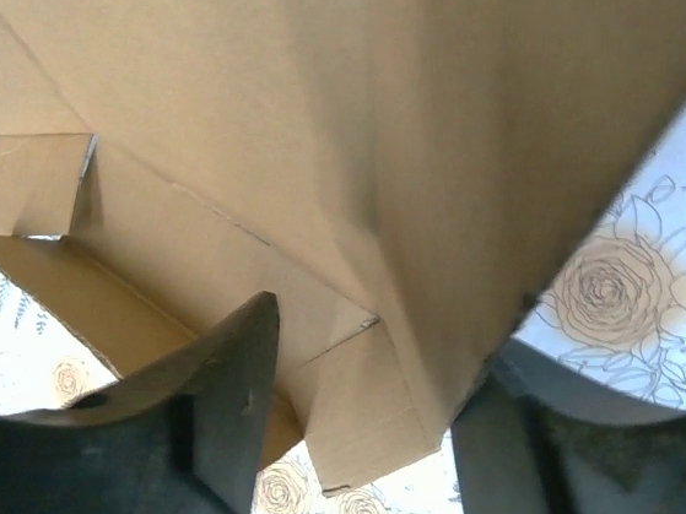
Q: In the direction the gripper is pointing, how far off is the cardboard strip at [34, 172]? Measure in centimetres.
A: 12.0 centimetres ahead.
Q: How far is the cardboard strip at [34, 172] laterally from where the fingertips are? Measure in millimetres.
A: About 169 millimetres to the left.
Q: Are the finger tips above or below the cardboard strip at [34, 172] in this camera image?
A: The finger tips appear below the cardboard strip at [34, 172] in the camera image.
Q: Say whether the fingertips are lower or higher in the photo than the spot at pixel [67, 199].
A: The fingertips are lower in the photo.
